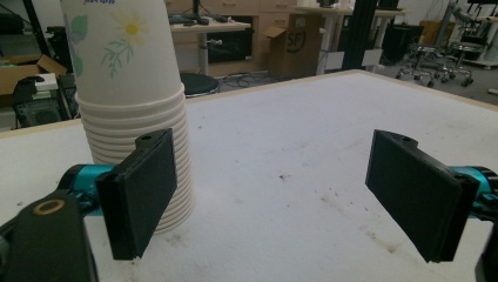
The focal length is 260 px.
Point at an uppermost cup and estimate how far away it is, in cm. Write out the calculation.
Pixel: (125, 66)
Opposite edges: (72, 57), (171, 39)
Apparent size = √((171 - 72)² + (57 - 39)²) = 101 px
Actual size ≈ 5.7 cm
Depth = focal length · actual size / apparent size = 260 · 5.7 / 101 = 14.7 cm
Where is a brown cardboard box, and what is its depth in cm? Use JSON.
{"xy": [296, 40], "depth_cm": 260.8}
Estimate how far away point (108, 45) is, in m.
0.139
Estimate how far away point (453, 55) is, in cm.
378.2
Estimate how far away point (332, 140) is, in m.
0.356
